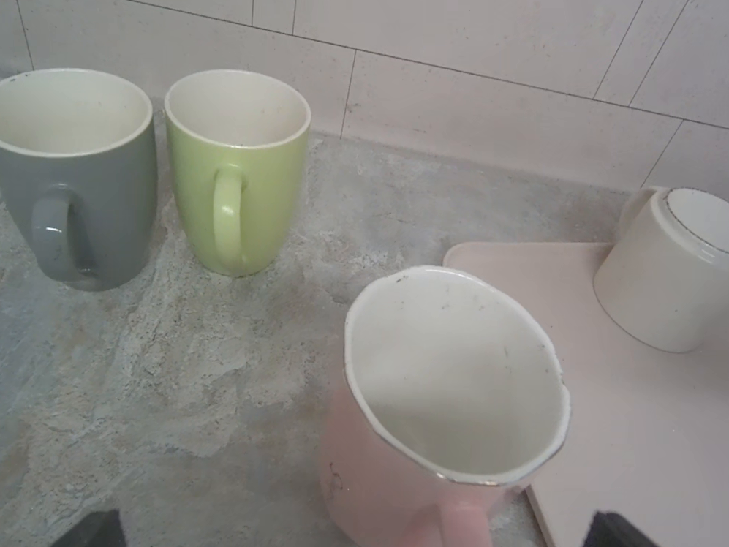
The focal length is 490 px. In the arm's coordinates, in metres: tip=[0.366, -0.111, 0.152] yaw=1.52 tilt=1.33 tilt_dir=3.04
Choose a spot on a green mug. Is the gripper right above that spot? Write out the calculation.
Green mug: pixel (240, 176)
Spot straight below the gripper: below the image
Error right in the image ≈ -0.052 m
Error up in the image ≈ 0.175 m
Image right, in the arm's axes = (cos(yaw), sin(yaw)) = (cos(1.52), sin(1.52)) = (0.051, 0.999)
Image up, in the arm's axes = (-sin(yaw), cos(yaw)) = (-0.999, 0.051)
Move = error right × image right + error up × image up = -0.052 × (0.051, 0.999) + 0.175 × (-0.999, 0.051) = (-0.177, -0.043) m
New position = tip + move = (0.366, -0.111) + (-0.177, -0.043) = (0.189, -0.154) m
Distance to move = √((-0.177)² + (-0.043)²) = 0.182 m
Lined up (within 0.02 m)? 0.182 ≥ 0.02, so no
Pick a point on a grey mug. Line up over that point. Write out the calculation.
Grey mug: pixel (71, 185)
Spot straight below the gripper: below the image
Error right in the image ≈ -0.127 m
Error up in the image ≈ 0.153 m
Image right, in the arm's axes = (cos(yaw), sin(yaw)) = (cos(1.52), sin(1.52)) = (0.051, 0.999)
Image up, in the arm's axes = (-sin(yaw), cos(yaw)) = (-0.999, 0.051)
Move = error right × image right + error up × image up = -0.127 × (0.051, 0.999) + 0.153 × (-0.999, 0.051) = (-0.159, -0.119) m
New position = tip + move = (0.366, -0.111) + (-0.159, -0.119) = (0.207, -0.230) m
Distance to move = √((-0.159)² + (-0.119)²) = 0.199 m
Already lined up (within 0.02 m)? 0.199 ≥ 0.02, so no
